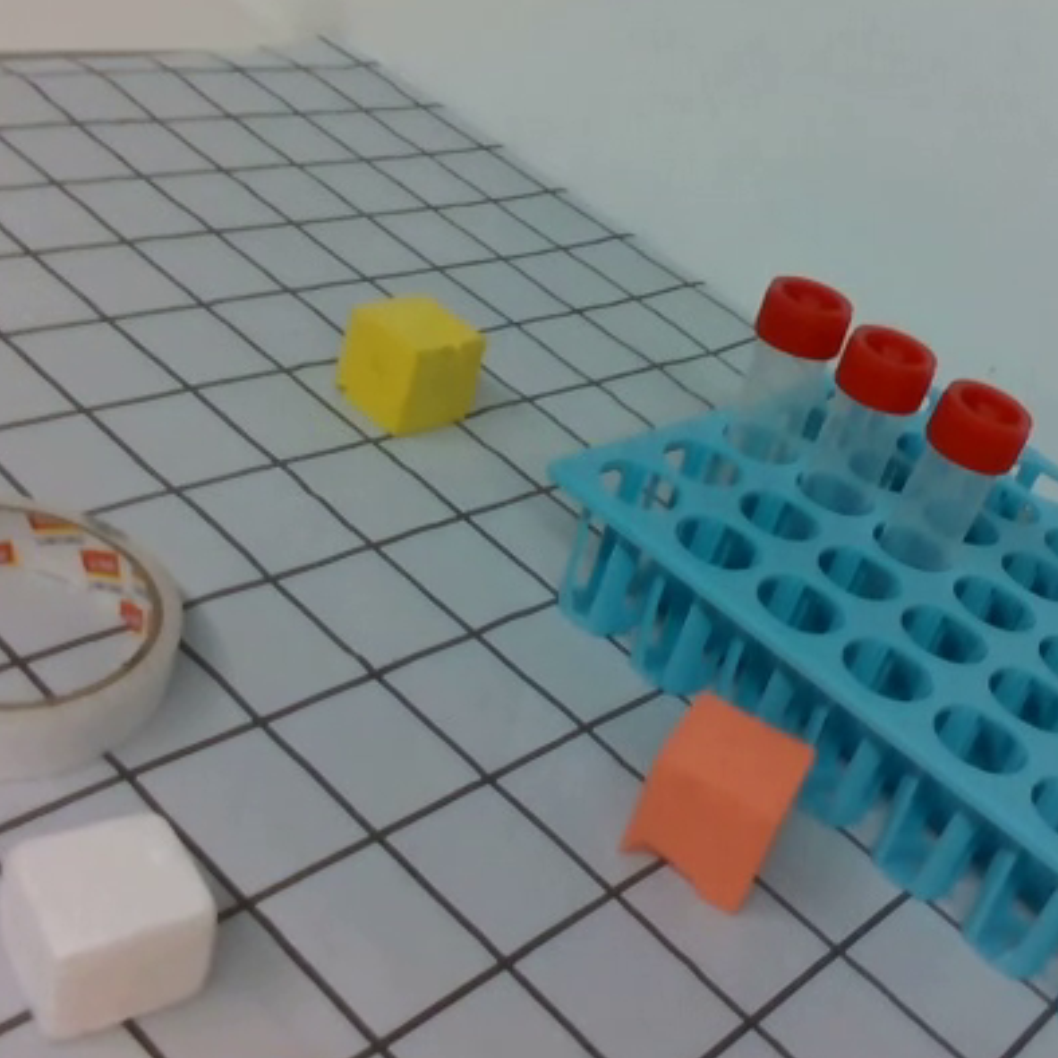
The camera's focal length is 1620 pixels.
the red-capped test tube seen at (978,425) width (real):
2.2 centimetres.
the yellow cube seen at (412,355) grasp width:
4.7 centimetres.
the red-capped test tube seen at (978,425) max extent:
6.0 centimetres.
